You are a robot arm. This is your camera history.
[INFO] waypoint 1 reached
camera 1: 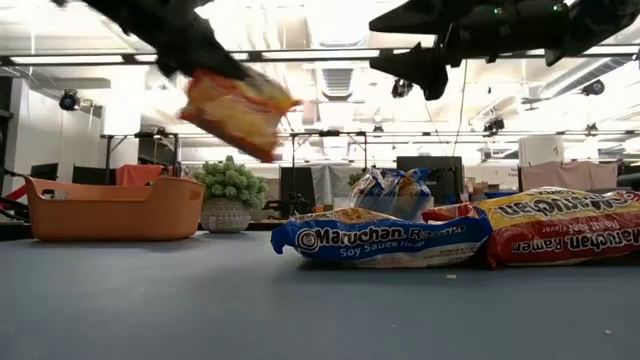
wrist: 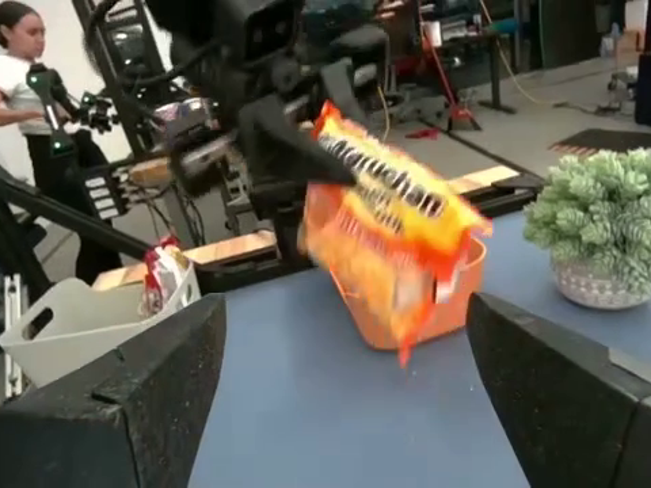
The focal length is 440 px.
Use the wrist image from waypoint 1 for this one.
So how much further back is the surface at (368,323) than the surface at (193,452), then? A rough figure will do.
approximately 0.33m
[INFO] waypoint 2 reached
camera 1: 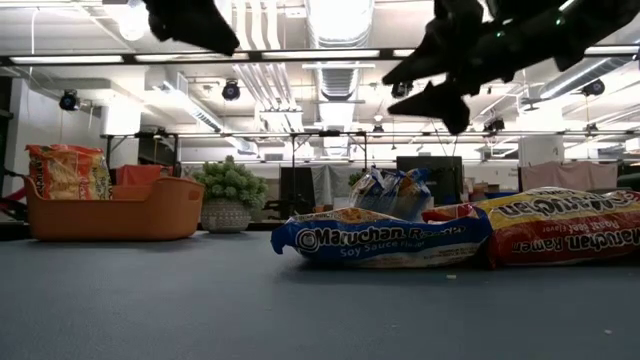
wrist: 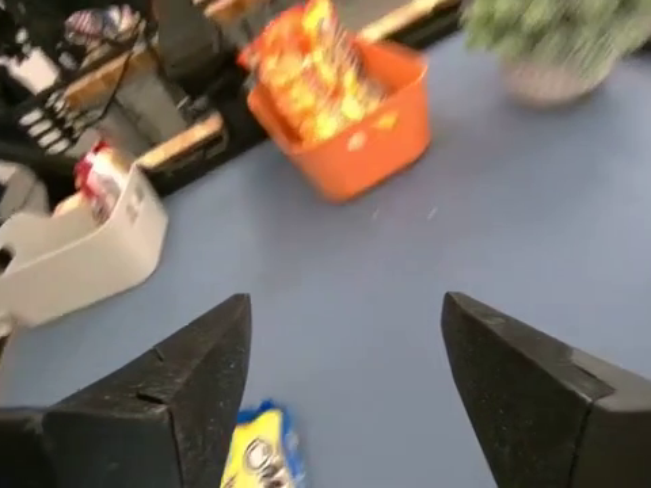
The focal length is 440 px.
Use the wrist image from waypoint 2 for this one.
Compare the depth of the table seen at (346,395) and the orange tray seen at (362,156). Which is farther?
the orange tray
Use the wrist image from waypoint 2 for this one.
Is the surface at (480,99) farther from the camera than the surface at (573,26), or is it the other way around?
the surface at (480,99)
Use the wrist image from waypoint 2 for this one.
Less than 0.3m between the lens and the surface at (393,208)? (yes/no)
no
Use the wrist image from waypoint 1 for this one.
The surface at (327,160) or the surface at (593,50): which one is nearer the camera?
the surface at (327,160)
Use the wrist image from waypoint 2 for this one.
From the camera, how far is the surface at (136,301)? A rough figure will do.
approximately 0.45m
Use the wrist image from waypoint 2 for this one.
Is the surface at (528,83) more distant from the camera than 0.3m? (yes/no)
yes
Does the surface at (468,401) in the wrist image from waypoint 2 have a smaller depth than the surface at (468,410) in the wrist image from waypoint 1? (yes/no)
yes
